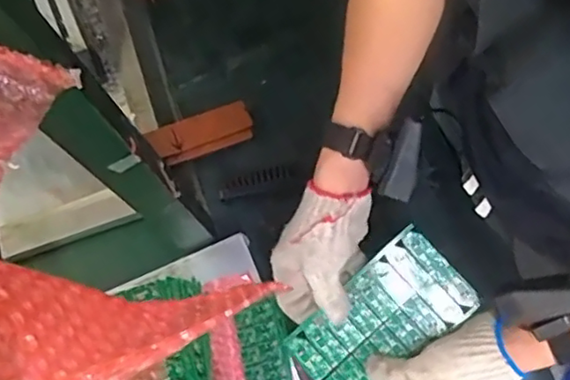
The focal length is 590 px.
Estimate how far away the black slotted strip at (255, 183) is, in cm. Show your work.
Opposite edges: (218, 192), (292, 172)
Physical size ≈ 9.5 cm
Size in the image = √((292 − 218)² + (192 − 172)²) = 77 px
Distance = focal length × physical size ÷ size in the image = 590 × 9.5 ÷ 77 = 72.8 cm
